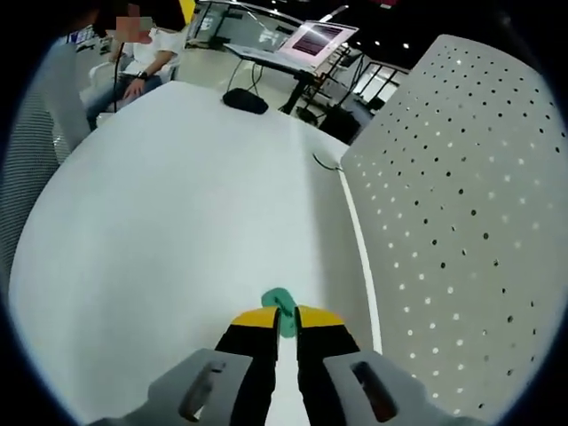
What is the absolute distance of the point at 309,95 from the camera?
3377 millimetres

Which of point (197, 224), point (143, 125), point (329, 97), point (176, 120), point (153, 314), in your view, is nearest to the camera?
point (153, 314)

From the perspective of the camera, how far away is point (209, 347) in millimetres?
104

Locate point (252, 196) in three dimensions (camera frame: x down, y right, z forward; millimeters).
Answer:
(-26, -39, 208)

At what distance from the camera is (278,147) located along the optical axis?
11.66 inches

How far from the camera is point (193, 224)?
15.6 centimetres

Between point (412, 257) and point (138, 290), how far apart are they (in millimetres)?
252

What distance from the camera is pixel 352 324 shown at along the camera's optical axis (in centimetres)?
16.8

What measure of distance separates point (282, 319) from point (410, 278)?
0.134 meters

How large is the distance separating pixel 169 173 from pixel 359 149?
296 millimetres

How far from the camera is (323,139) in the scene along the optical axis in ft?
1.367

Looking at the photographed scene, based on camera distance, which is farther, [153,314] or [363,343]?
[363,343]

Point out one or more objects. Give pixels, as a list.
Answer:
- small teal hook (282, 309)
- white pegboard (461, 221)

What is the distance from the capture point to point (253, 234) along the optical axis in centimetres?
18.0

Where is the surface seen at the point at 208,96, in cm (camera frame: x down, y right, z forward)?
(-26.8, -17.1, 31.6)

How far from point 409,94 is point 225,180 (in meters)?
0.301

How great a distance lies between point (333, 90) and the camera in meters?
3.792
